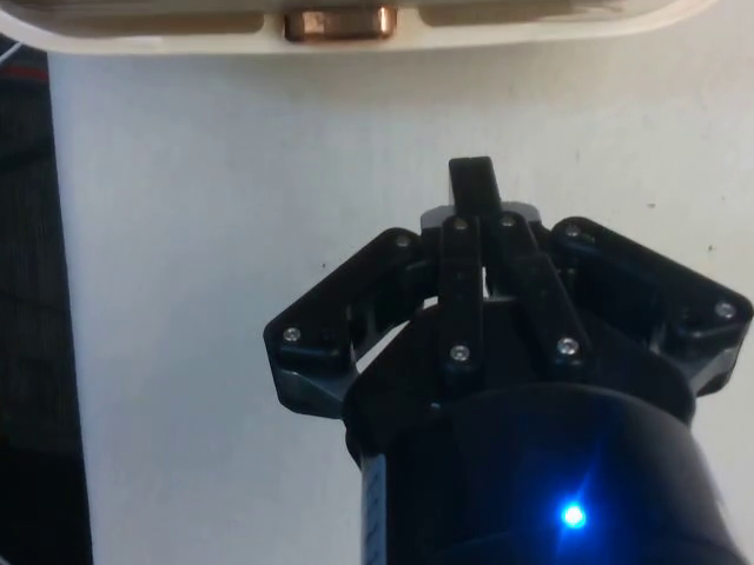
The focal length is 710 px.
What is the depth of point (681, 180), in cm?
43.2
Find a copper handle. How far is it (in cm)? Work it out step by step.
Location: (342, 22)
Opposite edges: (284, 28), (395, 22)
Apparent size = sqrt((395 - 284)**2 + (28 - 22)**2) = 111 px
True size ~ 4.4 cm
Distance from the camera = focal length * true size / apparent size = 710 * 4.4 / 111 = 28.1 cm
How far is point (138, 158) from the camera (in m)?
0.456
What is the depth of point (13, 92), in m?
1.236
